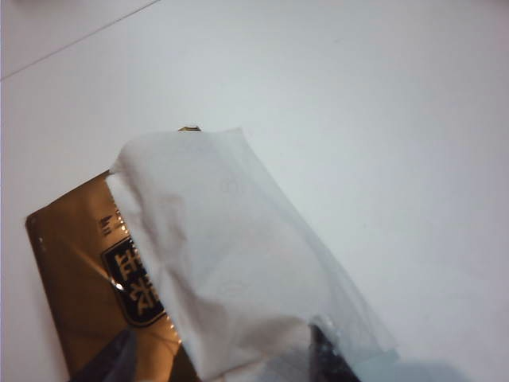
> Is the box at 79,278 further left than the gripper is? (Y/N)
Y
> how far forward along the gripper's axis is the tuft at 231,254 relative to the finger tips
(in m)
Around 0.041 metres forward.
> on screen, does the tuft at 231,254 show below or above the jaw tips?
The tuft at 231,254 appears above the jaw tips in the picture.
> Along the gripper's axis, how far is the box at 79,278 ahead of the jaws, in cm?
4.4 centimetres forward.
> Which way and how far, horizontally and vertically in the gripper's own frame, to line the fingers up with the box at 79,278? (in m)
The gripper should go 0.065 metres left and 0.027 metres down.
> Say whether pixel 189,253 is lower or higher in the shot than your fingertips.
In the shot, pixel 189,253 appears higher than the fingertips.
